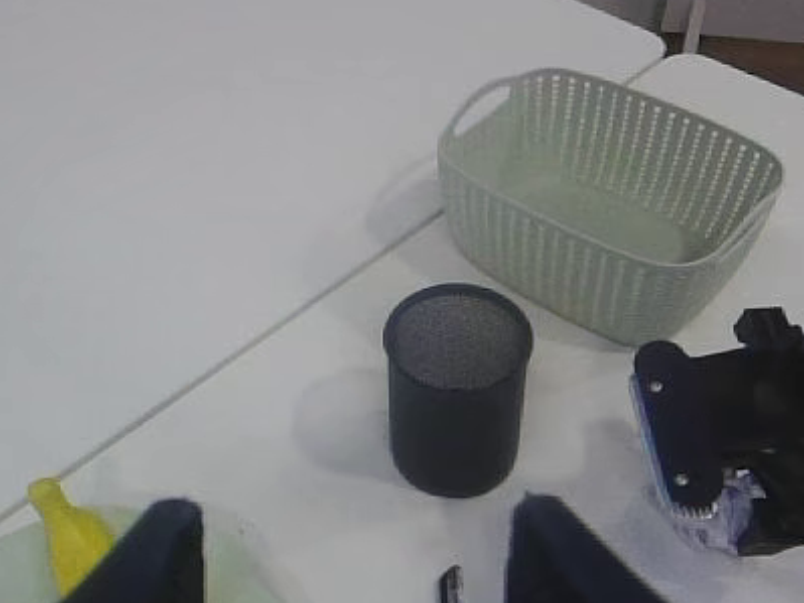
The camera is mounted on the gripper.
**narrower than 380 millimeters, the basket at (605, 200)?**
Yep

